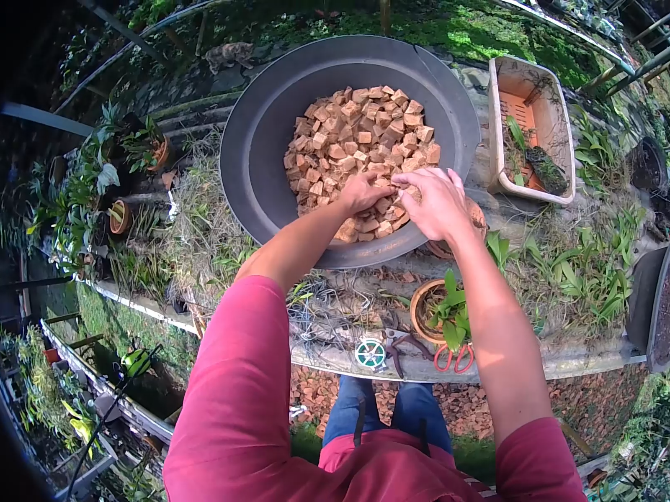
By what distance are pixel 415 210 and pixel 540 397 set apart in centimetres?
31.7

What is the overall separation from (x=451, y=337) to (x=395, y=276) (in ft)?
0.85

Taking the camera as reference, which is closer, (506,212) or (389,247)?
(389,247)

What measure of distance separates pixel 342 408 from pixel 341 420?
70 millimetres

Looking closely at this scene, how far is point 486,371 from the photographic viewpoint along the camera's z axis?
25.8cm

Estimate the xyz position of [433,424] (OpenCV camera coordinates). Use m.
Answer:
(0.252, 0.475, 0.545)

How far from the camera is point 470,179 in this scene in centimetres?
66.0

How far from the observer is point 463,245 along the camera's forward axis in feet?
1.04

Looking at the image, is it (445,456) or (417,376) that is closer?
(445,456)

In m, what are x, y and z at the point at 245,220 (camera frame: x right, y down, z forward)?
(-0.163, -0.056, 0.449)

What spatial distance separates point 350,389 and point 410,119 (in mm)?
780

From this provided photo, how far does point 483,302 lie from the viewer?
0.28m

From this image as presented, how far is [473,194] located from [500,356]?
1.754 feet

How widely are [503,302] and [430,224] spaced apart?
0.15 m

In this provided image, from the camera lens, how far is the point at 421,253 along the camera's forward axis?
27.13 inches

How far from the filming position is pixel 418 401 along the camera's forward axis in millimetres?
656

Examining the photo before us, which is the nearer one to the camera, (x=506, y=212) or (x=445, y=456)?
(x=445, y=456)

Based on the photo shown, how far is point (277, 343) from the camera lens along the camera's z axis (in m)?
0.23

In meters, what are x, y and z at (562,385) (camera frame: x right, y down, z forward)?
(1.406, 0.863, 0.973)

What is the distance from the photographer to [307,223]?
1.191 ft

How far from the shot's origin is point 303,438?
1.31 meters
